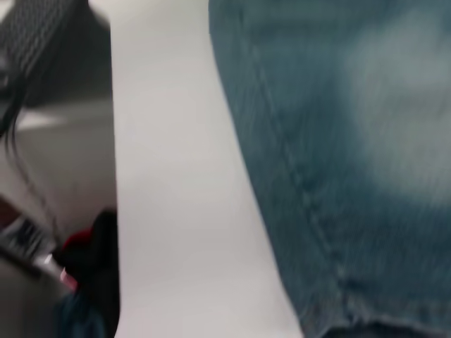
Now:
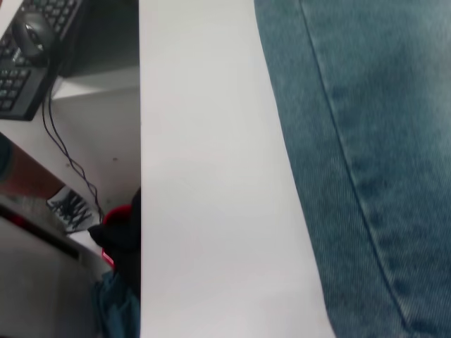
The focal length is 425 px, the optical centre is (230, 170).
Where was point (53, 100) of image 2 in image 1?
[17, 129]
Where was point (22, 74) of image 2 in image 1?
out of view
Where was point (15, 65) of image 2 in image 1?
out of view
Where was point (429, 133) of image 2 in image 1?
[351, 144]
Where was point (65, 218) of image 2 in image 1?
[19, 248]
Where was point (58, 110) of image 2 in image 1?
[21, 140]
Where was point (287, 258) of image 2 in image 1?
[248, 241]
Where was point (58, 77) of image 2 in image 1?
[23, 108]
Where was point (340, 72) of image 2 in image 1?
[284, 99]
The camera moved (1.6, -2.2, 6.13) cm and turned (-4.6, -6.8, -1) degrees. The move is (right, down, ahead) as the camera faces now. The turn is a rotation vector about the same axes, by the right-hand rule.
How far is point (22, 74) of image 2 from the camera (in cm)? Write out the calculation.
Same point in image 1: out of view, so can't triangulate
Estimated depth ≈ 65.8 cm
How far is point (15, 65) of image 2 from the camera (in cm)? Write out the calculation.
Same point in image 1: out of view, so can't triangulate
Estimated depth ≈ 66.8 cm
